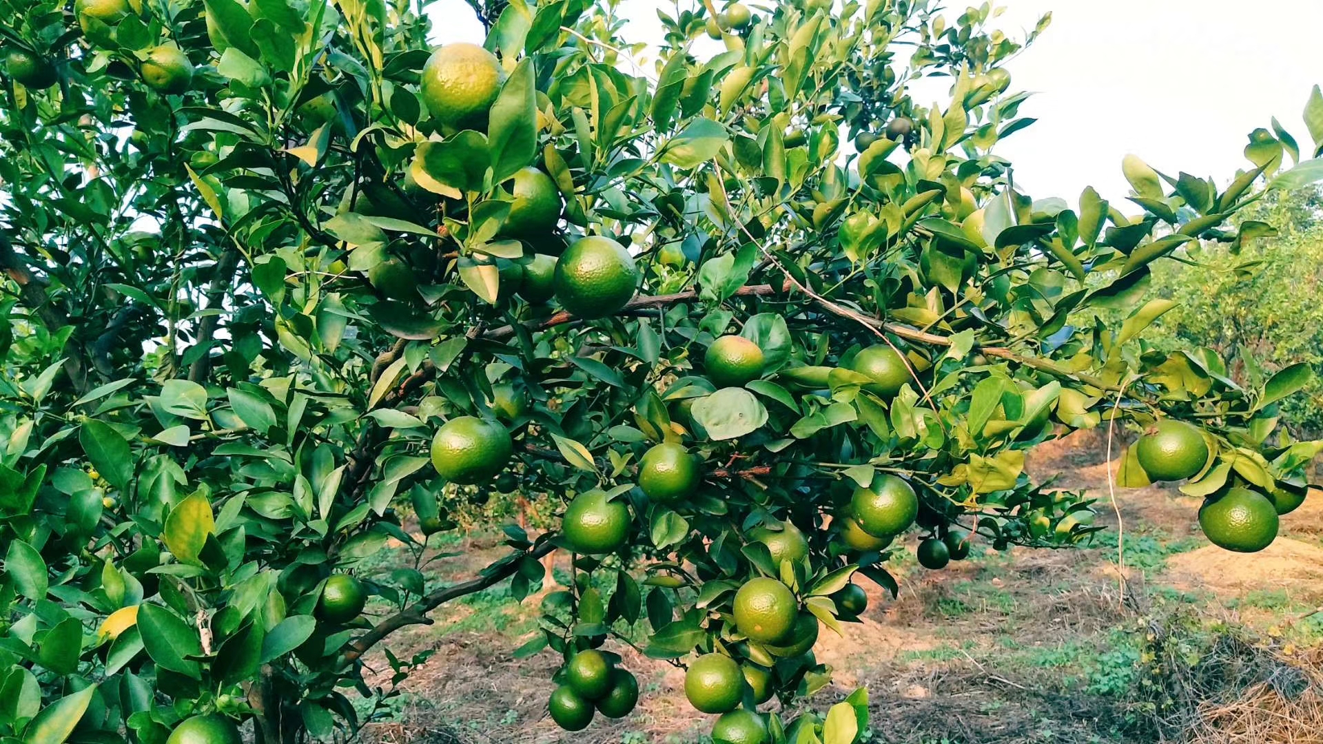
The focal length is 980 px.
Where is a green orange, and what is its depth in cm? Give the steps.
Pixel: (595, 277)
Opposite edges: (556, 300), (632, 257)
Apparent span = √((632 - 556)² + (300 - 257)²) = 87 px
Actual span ≈ 6.6 cm
Depth = focal length · actual span / apparent span = 980 · 6.6 / 87 = 74.3 cm
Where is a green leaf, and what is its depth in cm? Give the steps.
Pixel: (513, 123)
Opposite edges: (503, 180), (526, 57)
Apparent span = √((526 - 503)² + (180 - 57)²) = 125 px
Actual span ≈ 7.8 cm
Depth = focal length · actual span / apparent span = 980 · 7.8 / 125 = 61.2 cm
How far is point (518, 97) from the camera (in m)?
0.61
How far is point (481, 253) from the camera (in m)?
0.70
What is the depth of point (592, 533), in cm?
84.5
